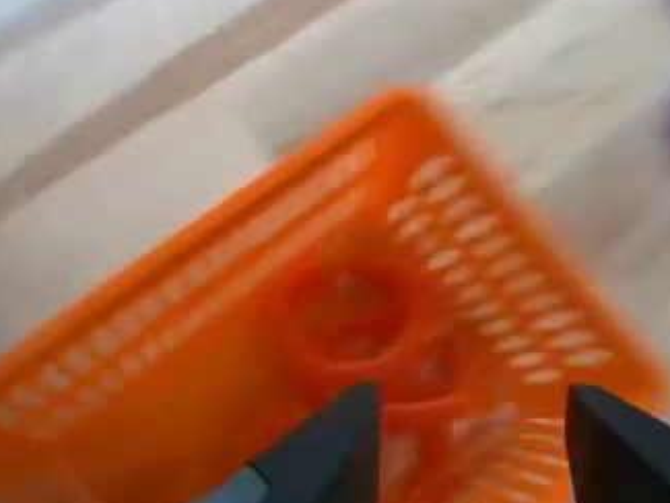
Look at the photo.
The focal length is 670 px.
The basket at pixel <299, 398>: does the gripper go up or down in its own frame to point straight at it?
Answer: Move the gripper down.
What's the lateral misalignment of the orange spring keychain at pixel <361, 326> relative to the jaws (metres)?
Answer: 0.030m to the left.
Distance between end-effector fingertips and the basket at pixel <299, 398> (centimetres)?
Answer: About 10.4cm straight-line.
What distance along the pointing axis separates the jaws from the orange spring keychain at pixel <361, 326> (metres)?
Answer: 0.088m along the approach axis.
